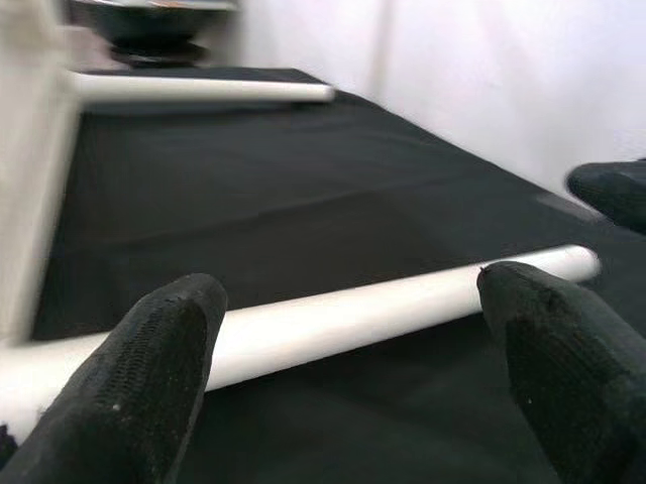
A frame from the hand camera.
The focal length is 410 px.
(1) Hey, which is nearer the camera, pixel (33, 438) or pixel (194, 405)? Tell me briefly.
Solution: Pixel (33, 438), it seems.
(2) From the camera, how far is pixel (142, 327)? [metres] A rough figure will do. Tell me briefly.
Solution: It's roughly 0.07 m from the lens.
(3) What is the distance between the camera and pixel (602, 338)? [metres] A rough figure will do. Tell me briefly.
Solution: 0.06 m or so.
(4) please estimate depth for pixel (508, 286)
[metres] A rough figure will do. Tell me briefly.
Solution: About 0.09 m from the camera.
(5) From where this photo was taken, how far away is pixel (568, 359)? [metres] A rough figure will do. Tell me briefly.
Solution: I'd estimate 0.07 m.
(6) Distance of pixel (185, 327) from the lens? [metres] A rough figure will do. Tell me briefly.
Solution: I'd estimate 0.08 m.
